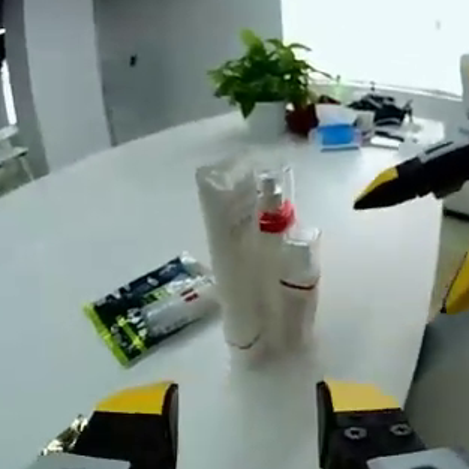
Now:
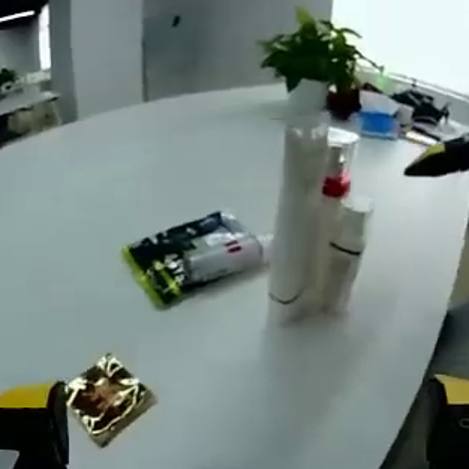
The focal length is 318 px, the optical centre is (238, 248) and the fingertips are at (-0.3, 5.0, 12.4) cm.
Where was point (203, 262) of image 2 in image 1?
[159, 316]
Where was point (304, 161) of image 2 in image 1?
[225, 203]
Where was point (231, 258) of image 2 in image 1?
[188, 306]
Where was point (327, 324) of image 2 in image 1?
[293, 363]
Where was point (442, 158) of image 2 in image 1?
[395, 184]
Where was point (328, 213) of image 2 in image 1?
[271, 251]
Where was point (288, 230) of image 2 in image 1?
[232, 275]
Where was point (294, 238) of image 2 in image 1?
[240, 283]
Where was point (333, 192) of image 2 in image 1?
[273, 228]
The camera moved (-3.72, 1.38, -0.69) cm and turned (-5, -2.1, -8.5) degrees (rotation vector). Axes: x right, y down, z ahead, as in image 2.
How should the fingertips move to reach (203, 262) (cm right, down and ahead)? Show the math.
Match in image 1: (159, 316)
Lens distortion: small
Without the rotation = (159, 316) rotated by (5, 2.1, 8.5) degrees = (165, 276)
Shift in x = 165 - 203 = -38 px
Pixels from centre = 165 - 238 = -73 px
Depth = (focal length * move right - pixels from centre * move ahead) / shift = (318 * (-3.72) - (-73) * (-0.69)) / (-38) = (-1182.96 - 50.37) / (-38) = -1233.33 / (-38) = 32.5 cm
Right of the camera = (x - centre x) * depth / focal length = (203 - 238) * 32.5 / 318 = -3.6 cm
Down from the camera = (y - centre y) * depth / focal length = (262 - 248) * 32.5 / 318 = 1.4 cm
Offset = (right, down, depth) - fingertips = (-3.6, 1.4, 32.5) - (-0.3, 5.0, 12.4) = (-3.3, -3.6, 20.1) cm
Would the fingertips close on that exact spot? no
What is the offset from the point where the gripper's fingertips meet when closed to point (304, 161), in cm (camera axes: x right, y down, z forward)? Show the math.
Match in image 1: (225, 203)
Lens distortion: small
Without the rotation = (225, 203) rotated by (5, 2.1, 8.5) degrees = (245, 174)
Shift in x = 245 - 304 = -59 px
Pixels from centre = 245 - 238 = 7 px
Depth = (focal length * move right - pixels from centre * move ahead) / shift = (318 * (-3.72) - 7 * (-0.69)) / (-59) = (-1182.96 - (-4.83)) / (-59) = -1178.13 / (-59) = 20.0 cm
Right of the camera ≈ 4.4 cm
Down from the camera ≈ -5.8 cm
Offset = (right, down, depth) - fingertips = (4.4, -5.8, 20.0) - (-0.3, 5.0, 12.4) = (4.7, -10.8, 7.6) cm
Would the fingertips close on that exact spot? no
